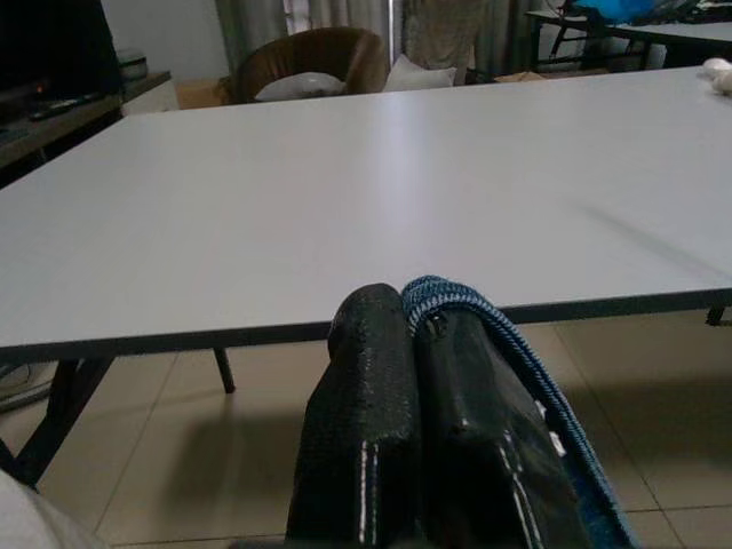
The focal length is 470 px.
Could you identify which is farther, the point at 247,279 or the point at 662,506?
the point at 662,506

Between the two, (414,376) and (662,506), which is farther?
(662,506)

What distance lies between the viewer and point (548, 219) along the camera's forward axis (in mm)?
393

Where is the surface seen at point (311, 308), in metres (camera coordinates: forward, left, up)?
(0.309, 0.038, -0.024)

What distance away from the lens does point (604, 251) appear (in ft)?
1.128

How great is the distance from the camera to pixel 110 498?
1.015 metres

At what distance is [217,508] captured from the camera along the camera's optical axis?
37.85 inches

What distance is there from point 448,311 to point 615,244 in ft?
1.060

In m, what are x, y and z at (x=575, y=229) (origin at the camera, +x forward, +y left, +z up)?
(0.374, -0.165, 0.034)

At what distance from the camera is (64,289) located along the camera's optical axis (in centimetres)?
35.5

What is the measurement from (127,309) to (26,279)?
119mm

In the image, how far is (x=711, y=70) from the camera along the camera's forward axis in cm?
81.5

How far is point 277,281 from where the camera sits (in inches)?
13.38

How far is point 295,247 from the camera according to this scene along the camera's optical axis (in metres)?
0.384

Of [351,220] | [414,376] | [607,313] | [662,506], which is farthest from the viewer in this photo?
[662,506]

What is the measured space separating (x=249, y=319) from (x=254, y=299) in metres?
0.025

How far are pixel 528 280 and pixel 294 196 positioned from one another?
26.1 cm
